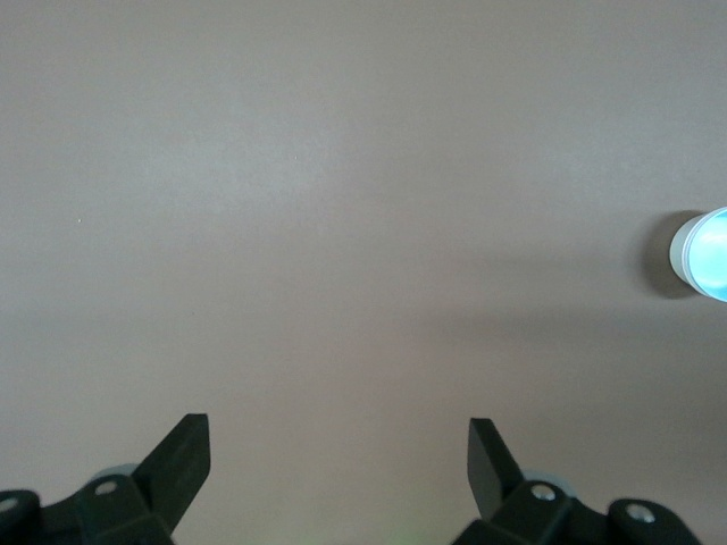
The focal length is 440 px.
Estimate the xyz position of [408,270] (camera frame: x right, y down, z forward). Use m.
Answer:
(0.057, -0.009, 0.614)

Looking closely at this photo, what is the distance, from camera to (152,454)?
0.125 metres

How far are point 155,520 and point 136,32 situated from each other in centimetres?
67.4

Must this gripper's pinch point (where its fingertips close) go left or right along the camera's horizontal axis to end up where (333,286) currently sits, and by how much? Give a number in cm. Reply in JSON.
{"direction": "left", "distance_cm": 3.7}

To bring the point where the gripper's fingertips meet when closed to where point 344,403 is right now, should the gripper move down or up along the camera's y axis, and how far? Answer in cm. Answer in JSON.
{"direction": "down", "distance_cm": 12.3}

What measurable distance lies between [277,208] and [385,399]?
1.029 feet

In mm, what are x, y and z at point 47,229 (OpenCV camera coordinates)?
(-461, -69, 629)

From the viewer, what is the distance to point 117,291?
637mm

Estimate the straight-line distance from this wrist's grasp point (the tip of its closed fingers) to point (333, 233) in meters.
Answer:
0.465

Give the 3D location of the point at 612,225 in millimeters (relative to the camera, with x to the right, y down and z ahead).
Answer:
(333, -71, 593)

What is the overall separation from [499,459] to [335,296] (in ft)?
1.668

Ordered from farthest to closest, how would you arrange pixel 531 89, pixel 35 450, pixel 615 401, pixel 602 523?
pixel 35 450 > pixel 615 401 > pixel 531 89 > pixel 602 523

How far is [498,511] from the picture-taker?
0.350 feet

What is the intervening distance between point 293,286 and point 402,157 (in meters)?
0.234

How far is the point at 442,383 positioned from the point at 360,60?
457 millimetres

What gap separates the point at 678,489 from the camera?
2.092ft

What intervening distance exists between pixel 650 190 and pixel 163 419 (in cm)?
76.9

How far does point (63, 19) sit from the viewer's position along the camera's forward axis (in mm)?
586

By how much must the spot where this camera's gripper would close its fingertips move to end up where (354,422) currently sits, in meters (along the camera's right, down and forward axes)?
(-0.008, 0.153, 0.485)

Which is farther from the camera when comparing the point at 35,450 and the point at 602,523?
the point at 35,450

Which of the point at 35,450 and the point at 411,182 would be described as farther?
the point at 35,450

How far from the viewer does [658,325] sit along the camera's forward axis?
1.997ft

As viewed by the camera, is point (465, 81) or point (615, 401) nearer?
point (465, 81)

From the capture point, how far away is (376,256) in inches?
24.13

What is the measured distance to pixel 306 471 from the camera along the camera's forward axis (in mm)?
665

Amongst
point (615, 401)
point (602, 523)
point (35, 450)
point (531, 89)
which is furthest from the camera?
point (35, 450)

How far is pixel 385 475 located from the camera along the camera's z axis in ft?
2.163
